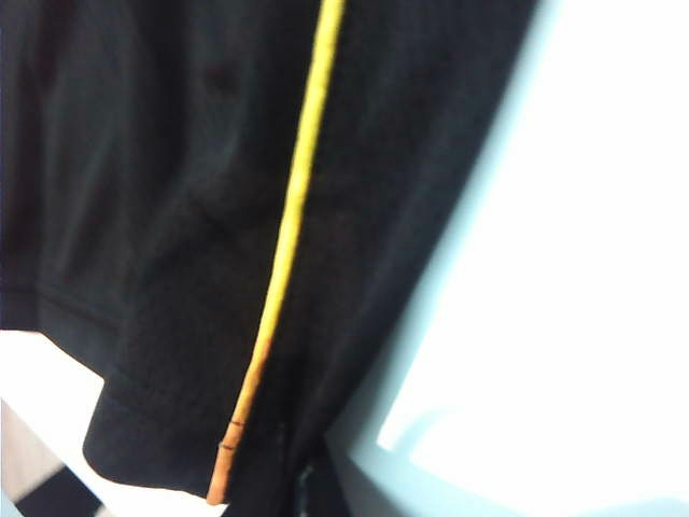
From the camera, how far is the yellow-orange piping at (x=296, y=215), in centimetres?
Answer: 10.2 centimetres or so.
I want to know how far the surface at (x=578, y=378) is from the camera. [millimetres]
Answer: Around 75 millimetres.
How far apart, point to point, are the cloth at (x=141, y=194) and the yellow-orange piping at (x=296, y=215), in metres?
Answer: They're about 0.055 metres apart.
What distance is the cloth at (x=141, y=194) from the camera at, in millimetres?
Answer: About 133 millimetres from the camera.
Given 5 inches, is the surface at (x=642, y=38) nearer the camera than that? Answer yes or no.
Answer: yes
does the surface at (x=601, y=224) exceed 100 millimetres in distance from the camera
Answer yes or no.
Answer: no
